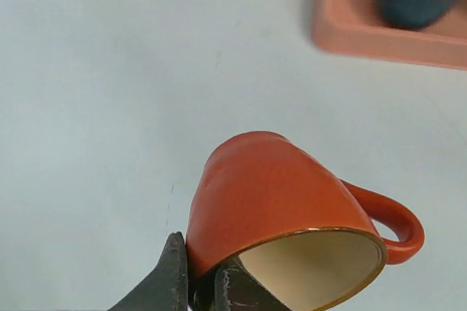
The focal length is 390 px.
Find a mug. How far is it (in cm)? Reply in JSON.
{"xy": [270, 209], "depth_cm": 11.7}
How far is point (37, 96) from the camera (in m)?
0.423
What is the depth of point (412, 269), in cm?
38.4
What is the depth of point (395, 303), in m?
0.374
